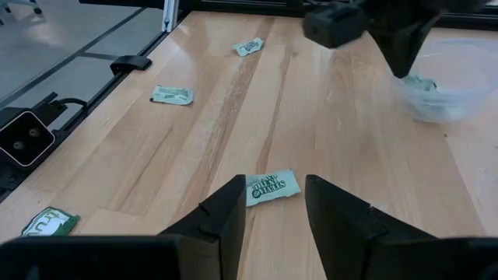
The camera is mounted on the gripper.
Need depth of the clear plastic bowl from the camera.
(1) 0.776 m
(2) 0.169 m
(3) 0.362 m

3

